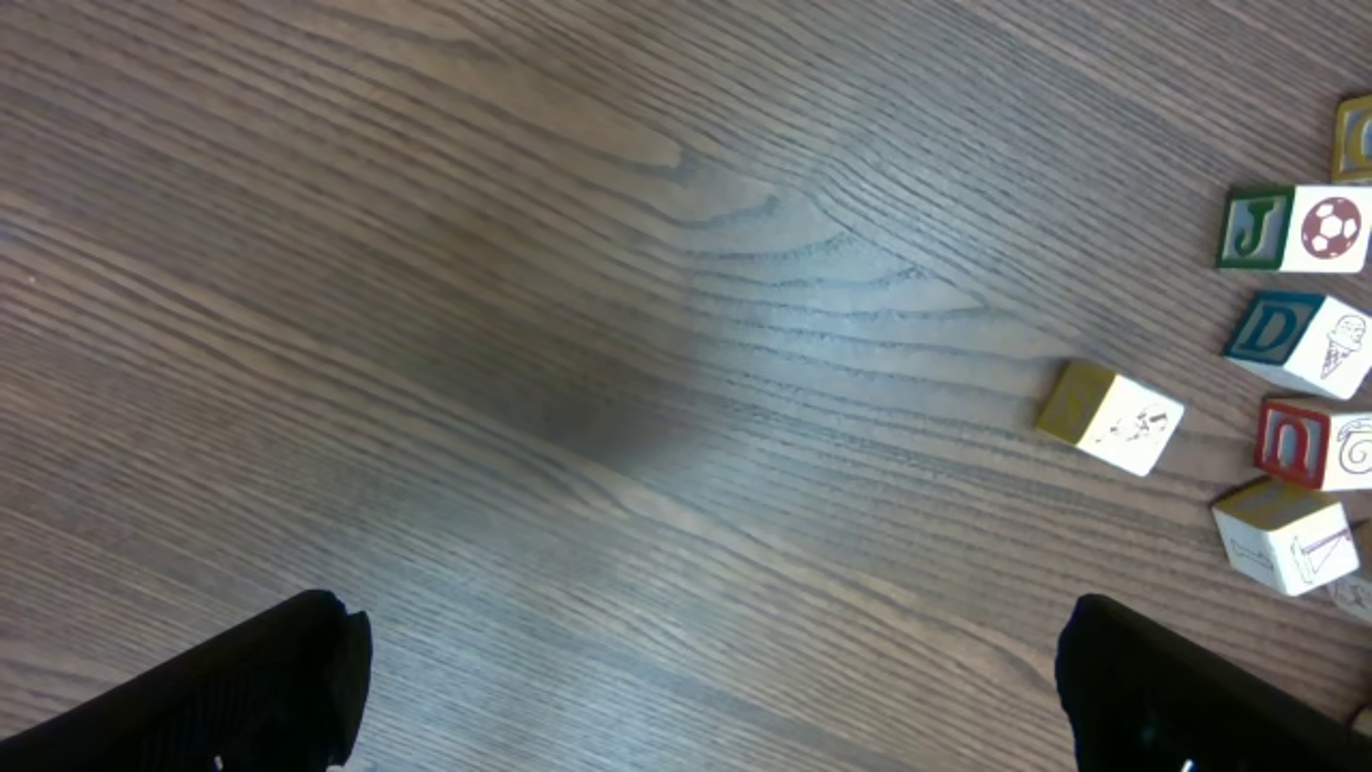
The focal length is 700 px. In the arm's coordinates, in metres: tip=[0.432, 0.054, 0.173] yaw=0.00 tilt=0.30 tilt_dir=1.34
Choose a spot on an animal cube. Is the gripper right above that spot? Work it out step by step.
Animal cube: at (1107, 414)
Spot straight below the gripper: (655, 398)
Offset right in the picture ≈ 0.162 m
Offset up in the picture ≈ -0.001 m
Picture right, in the arm's axes = (cos(yaw), sin(yaw)) = (cos(0.00), sin(0.00)) = (1.000, 0.000)
Picture up, in the arm's axes = (-sin(yaw), cos(yaw)) = (0.000, 1.000)
Move = offset right × picture right + offset up × picture up = 0.162 × (1.000, 0.000) + (-0.001) × (0.000, 1.000) = (0.162, -0.001) m
Goal = tip + move = (0.432, 0.054) + (0.162, -0.001) = (0.594, 0.053) m
Length of the move = √(0.162² + (-0.001)²) = 0.162 m
Lined up (within 0.02 m)? 0.162 ≥ 0.02, so no
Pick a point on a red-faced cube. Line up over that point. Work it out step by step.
Red-faced cube: at (1313, 453)
Spot straight below the gripper: (655, 398)
Offset right in the picture ≈ 0.251 m
Offset up in the picture ≈ -0.018 m
Picture right, in the arm's axes = (cos(yaw), sin(yaw)) = (cos(0.00), sin(0.00)) = (1.000, 0.000)
Picture up, in the arm's axes = (-sin(yaw), cos(yaw)) = (0.000, 1.000)
Move = offset right × picture right + offset up × picture up = 0.251 × (1.000, 0.000) + (-0.018) × (0.000, 1.000) = (0.251, -0.018) m
Goal = tip + move = (0.432, 0.054) + (0.251, -0.018) = (0.683, 0.036) m
Length of the move = √(0.251² + (-0.018)²) = 0.252 m
Lined up before the move (within 0.02 m)? 0.252 ≥ 0.02, so no
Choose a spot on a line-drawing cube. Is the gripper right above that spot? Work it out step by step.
Line-drawing cube: at (1302, 331)
Spot straight below the gripper: (655, 398)
Offset right in the picture ≈ 0.235 m
Offset up in the picture ≈ 0.030 m
Picture right, in the arm's axes = (cos(yaw), sin(yaw)) = (cos(0.00), sin(0.00)) = (1.000, 0.000)
Picture up, in the arm's axes = (-sin(yaw), cos(yaw)) = (0.000, 1.000)
Move = offset right × picture right + offset up × picture up = 0.235 × (1.000, 0.000) + 0.030 × (0.000, 1.000) = (0.235, 0.030) m
Goal = tip + move = (0.432, 0.054) + (0.235, 0.030) = (0.667, 0.084) m
Length of the move = √(0.235² + 0.030²) = 0.237 m
Lined up (within 0.02 m)? 0.237 ≥ 0.02, so no
